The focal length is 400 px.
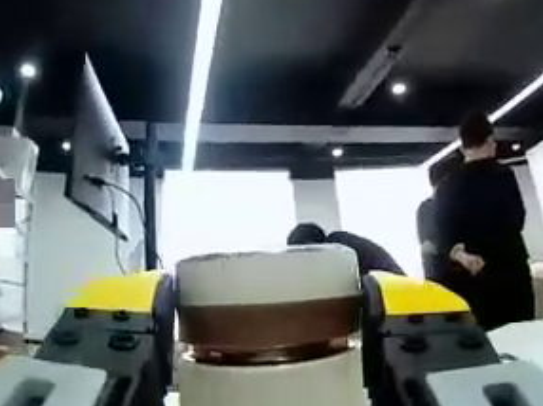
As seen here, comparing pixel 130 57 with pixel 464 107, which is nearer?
pixel 130 57

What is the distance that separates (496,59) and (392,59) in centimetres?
114.6

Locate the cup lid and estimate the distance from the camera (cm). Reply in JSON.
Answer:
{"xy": [270, 310], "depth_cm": 10.2}

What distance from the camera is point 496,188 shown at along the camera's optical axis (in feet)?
5.723

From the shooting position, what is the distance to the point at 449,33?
113.62 inches

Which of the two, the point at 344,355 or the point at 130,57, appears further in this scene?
the point at 130,57

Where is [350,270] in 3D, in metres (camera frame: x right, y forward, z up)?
(0.022, 0.111, -0.020)

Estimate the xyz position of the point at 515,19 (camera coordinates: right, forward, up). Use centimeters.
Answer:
(212.9, 270.9, 141.9)

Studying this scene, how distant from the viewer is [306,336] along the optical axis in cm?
10.3

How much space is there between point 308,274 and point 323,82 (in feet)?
11.839

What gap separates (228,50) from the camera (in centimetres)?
297.9

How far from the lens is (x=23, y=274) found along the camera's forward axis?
3160 millimetres

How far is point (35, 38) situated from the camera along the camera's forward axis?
2606 millimetres

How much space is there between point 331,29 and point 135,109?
2034 millimetres

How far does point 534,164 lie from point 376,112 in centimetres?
263.0

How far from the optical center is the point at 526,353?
2.039 feet

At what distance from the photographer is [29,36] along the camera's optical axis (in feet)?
8.433

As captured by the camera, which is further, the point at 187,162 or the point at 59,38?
the point at 187,162
